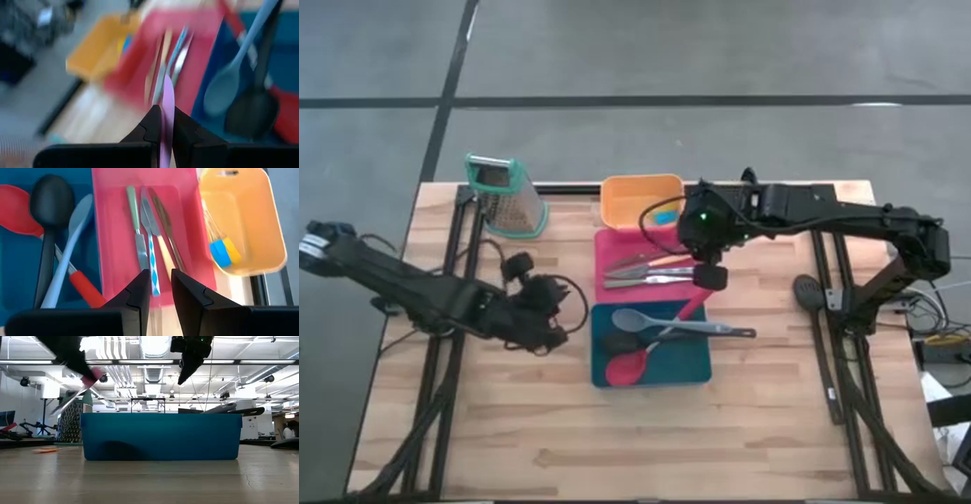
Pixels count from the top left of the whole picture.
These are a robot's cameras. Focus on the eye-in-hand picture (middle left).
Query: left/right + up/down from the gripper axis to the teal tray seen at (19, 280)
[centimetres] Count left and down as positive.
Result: 23.8, 8.6
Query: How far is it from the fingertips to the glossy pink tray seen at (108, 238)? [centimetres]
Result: 21.8
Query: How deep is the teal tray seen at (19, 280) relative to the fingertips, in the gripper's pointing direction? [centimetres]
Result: 13.3
